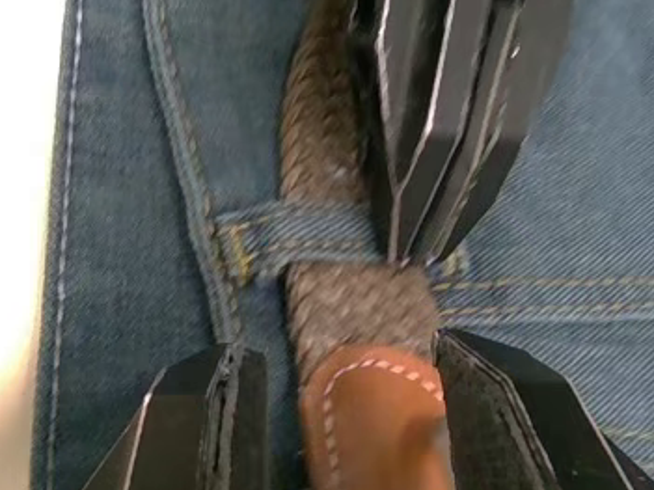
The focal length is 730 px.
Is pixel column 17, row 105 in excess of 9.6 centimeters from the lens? yes
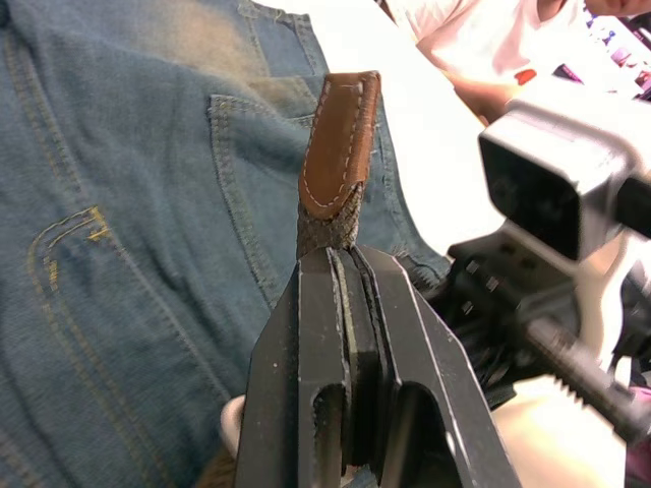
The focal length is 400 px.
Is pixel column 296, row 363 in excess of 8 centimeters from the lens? no
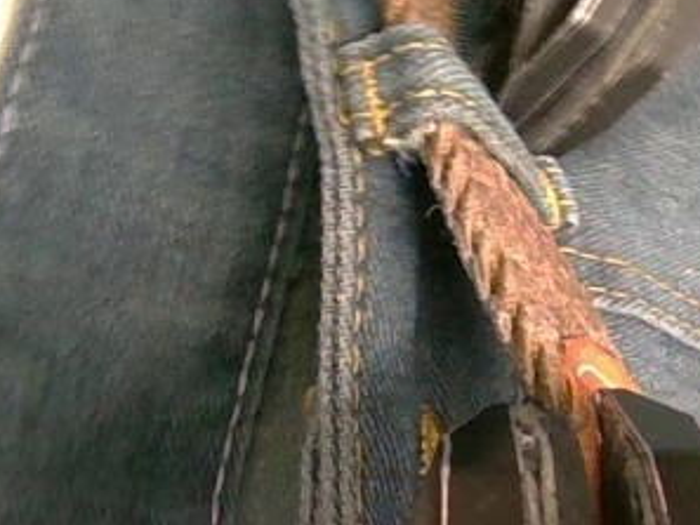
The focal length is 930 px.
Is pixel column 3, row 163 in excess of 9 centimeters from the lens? yes
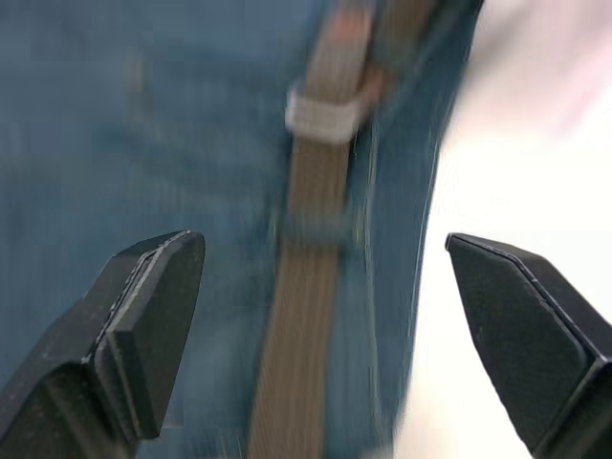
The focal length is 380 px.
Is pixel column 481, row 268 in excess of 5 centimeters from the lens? yes
